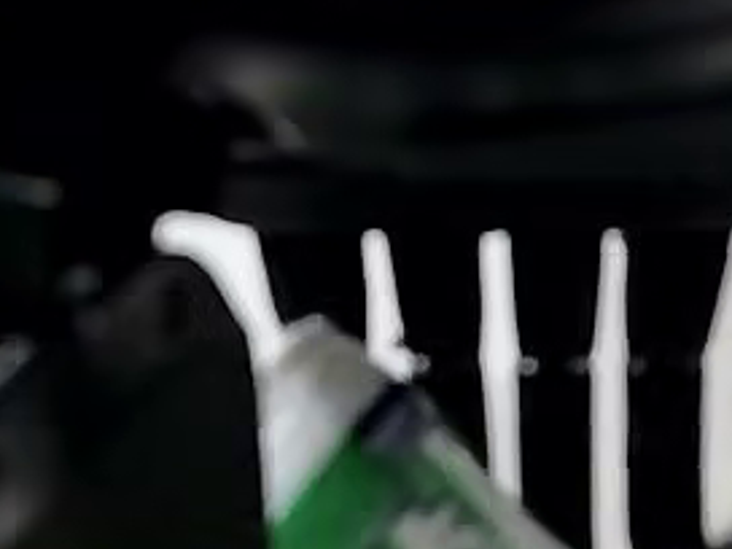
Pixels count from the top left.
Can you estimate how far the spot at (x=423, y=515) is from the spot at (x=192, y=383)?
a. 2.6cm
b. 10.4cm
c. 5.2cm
c
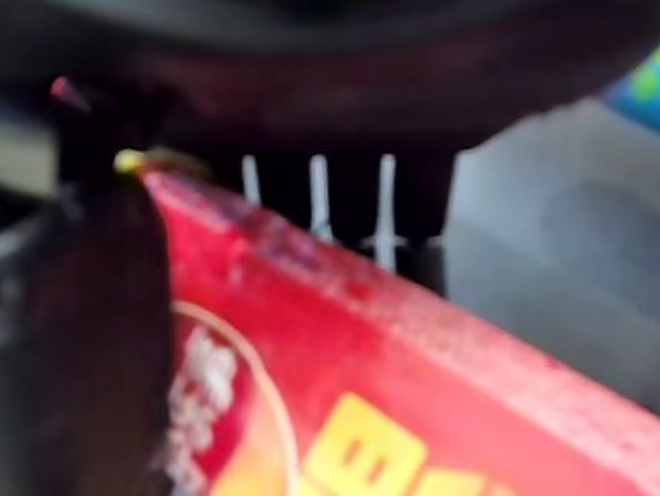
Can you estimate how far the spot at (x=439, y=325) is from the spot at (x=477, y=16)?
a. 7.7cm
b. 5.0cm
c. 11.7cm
b
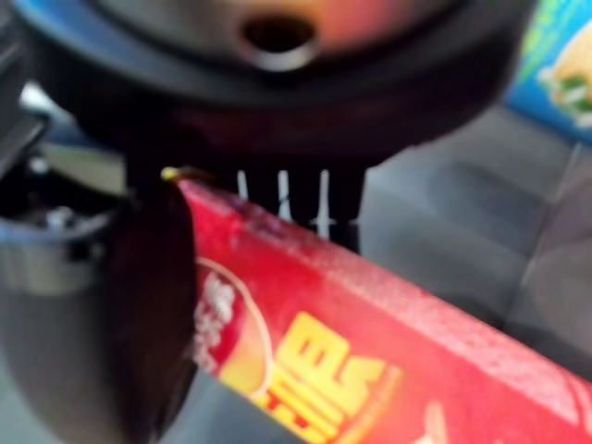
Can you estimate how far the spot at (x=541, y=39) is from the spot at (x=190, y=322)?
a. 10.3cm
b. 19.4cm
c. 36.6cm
b
